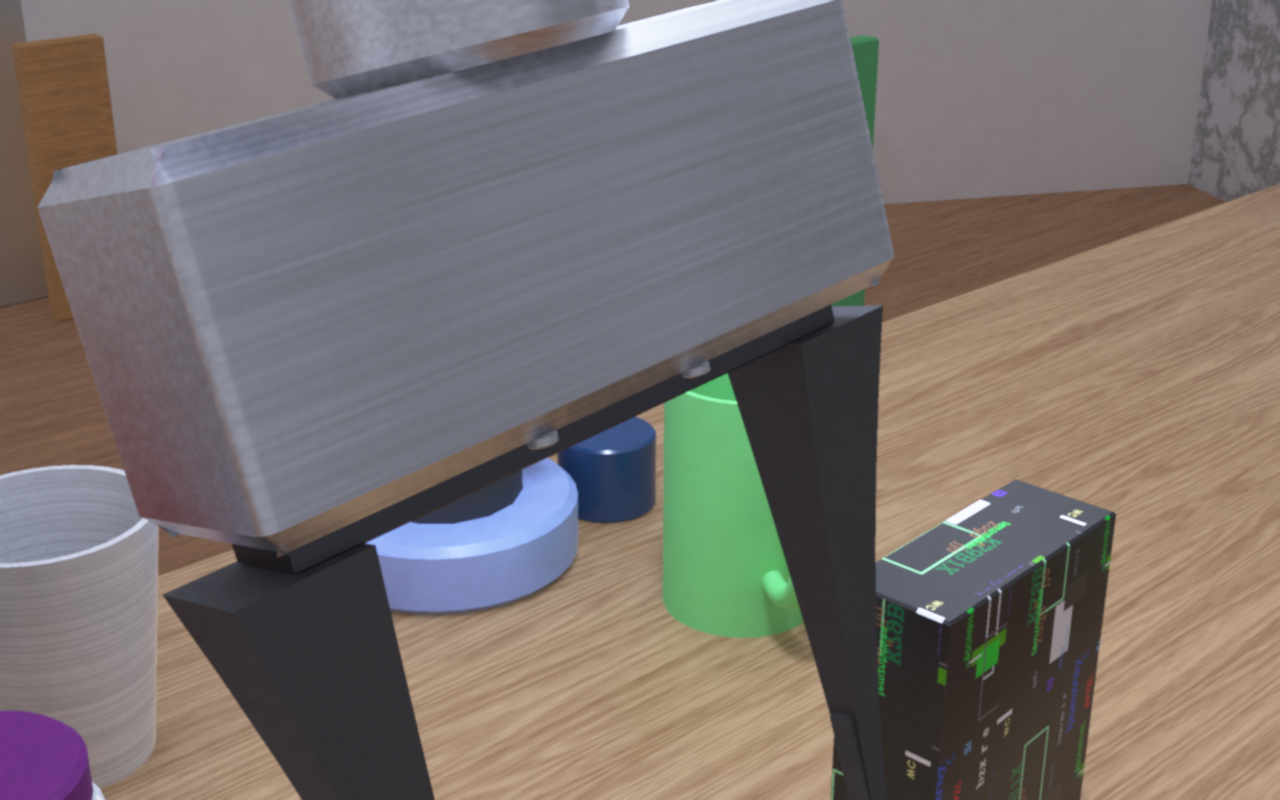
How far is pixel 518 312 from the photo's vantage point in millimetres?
238

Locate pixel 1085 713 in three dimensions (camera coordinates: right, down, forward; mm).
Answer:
(139, 98, 505)

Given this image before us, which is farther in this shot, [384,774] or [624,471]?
[624,471]

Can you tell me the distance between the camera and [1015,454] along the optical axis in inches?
36.02

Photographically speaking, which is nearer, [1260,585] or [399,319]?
[399,319]

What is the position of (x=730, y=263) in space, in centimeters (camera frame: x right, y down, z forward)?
(1.5, -2.3, 26.7)

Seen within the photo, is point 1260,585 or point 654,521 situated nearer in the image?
point 1260,585

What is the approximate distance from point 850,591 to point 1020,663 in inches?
6.57

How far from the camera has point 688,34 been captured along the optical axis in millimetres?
261

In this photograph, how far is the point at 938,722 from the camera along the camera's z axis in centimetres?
43.3

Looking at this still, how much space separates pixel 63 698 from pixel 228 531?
42.2 centimetres

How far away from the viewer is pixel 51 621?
583mm

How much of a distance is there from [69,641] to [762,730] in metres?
0.272

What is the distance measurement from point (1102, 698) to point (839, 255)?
1.497ft

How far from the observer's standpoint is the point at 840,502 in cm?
30.6

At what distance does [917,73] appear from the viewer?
3.951 metres

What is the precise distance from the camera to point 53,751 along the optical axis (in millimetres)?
426
